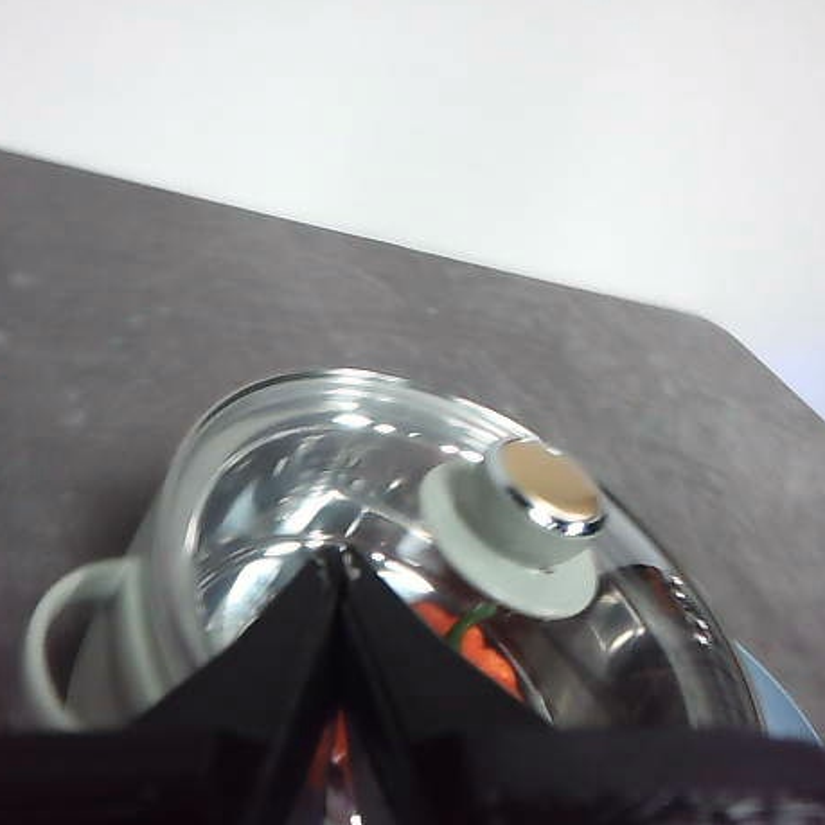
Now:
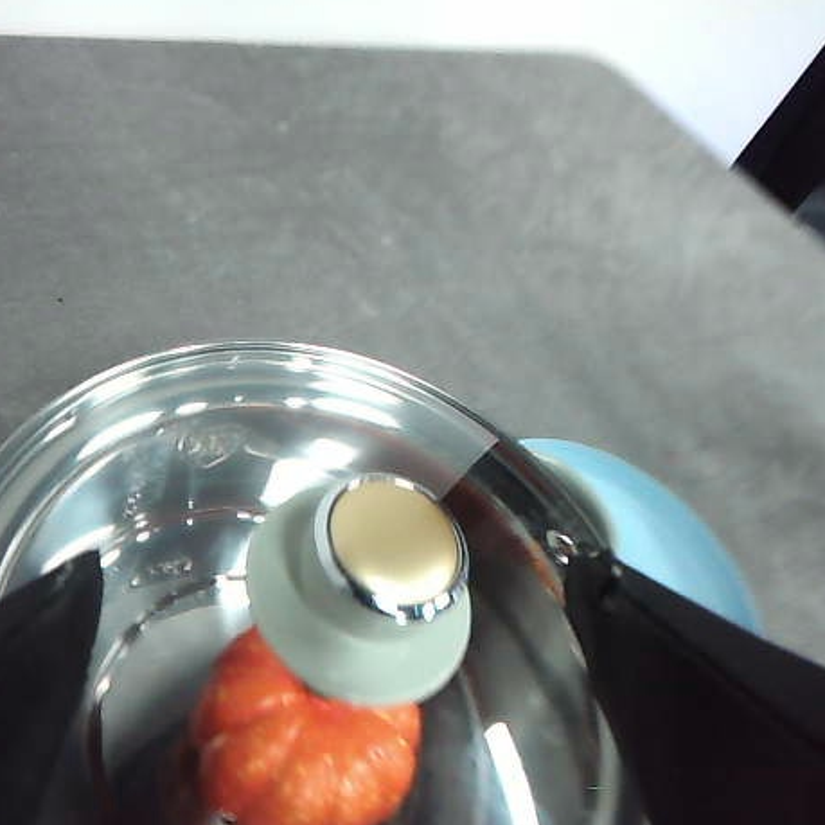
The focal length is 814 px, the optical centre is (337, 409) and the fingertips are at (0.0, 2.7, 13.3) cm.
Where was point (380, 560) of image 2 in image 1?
[536, 488]
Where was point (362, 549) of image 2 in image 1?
[523, 477]
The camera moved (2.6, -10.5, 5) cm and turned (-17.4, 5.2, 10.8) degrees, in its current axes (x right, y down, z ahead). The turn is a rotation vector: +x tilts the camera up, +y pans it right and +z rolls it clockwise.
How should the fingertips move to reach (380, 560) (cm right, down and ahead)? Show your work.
Match in image 1: (536, 488)
Lens distortion: small
Corrected for the turn = (536, 488) rotated by (17.4, -5.2, -10.8) degrees = (451, 208)
Disparity in y = 208 - 560 = -352 px
Pixels from centre = 208 - 409 = -201 px
Depth = (focal length * move down - pixels from centre * move ahead) / disparity = (814 * (-10.5) - (-201) * 5) / (-352) = (-8547 - (-1005)) / (-352) = -7542 / (-352) = 21.4 cm
Right of the camera = (x - centre x) * depth / focal length = (380 - 337) * 21.4 / 814 = 1.1 cm
Down from the camera = (y - centre y) * depth / focal length = (560 - 409) * 21.4 / 814 = 4.0 cm
From the fingertips = (right, down, depth) - fingertips = (1.1, 4.0, 21.4) - (0.0, 2.7, 13.3) = (1.1, 1.3, 8.1) cm
Would the fingertips close on that exact spot? no
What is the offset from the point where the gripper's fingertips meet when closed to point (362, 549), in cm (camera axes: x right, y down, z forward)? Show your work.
Match in image 1: (523, 477)
Lens distortion: small
Corrected for the turn = (523, 477) rotated by (17.4, -5.2, -10.8) degrees = (436, 199)
Disparity in y = 199 - 549 = -350 px
Pixels from centre = 199 - 409 = -210 px
Depth = (focal length * move down - pixels from centre * move ahead) / disparity = (814 * (-10.5) - (-210) * 5) / (-350) = (-8547 - (-1050)) / (-350) = -7497 / (-350) = 21.4 cm
Right of the camera = (x - centre x) * depth / focal length = (362 - 337) * 21.4 / 814 = 0.7 cm
Down from the camera = (y - centre y) * depth / focal length = (549 - 409) * 21.4 / 814 = 3.7 cm
From the fingertips = (right, down, depth) - fingertips = (0.7, 3.7, 21.4) - (0.0, 2.7, 13.3) = (0.7, 1.0, 8.1) cm
Would the fingertips close on that exact spot? no
